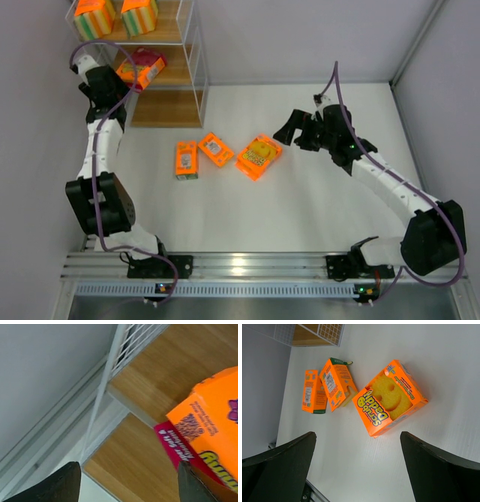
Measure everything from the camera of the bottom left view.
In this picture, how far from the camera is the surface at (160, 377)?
The surface at (160, 377) sits about 0.189 m away.

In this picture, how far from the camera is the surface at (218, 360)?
The surface at (218, 360) sits about 0.206 m away.

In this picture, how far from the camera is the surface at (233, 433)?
The surface at (233, 433) sits about 0.141 m away.

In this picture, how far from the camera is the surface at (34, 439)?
The surface at (34, 439) sits about 0.420 m away.

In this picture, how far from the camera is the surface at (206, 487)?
The surface at (206, 487) sits about 0.100 m away.

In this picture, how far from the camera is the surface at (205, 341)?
The surface at (205, 341) sits about 0.212 m away.

